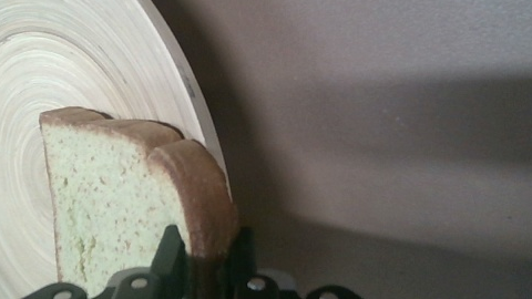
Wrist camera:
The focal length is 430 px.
Prompt: To get my fingers lined up with the bread at (x=121, y=186), which way and how far do I move sideways?
Response: 3.5cm to the left.

Prompt: How far forward is the bread at (x=121, y=186), measured from the fingertips along where the gripper points?
Response: 0.6cm.

Prompt: wrist view, how much up or down to line the jaws with the bread at (x=121, y=186)?
Response: 2.5cm up.

